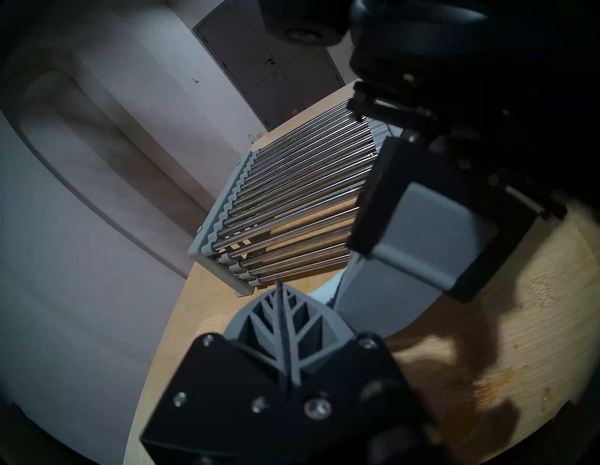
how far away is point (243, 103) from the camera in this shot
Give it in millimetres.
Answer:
3731
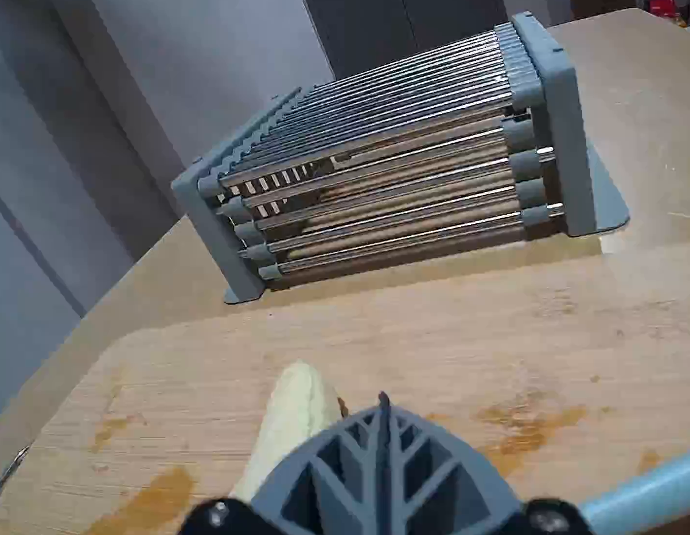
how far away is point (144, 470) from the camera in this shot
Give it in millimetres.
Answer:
195
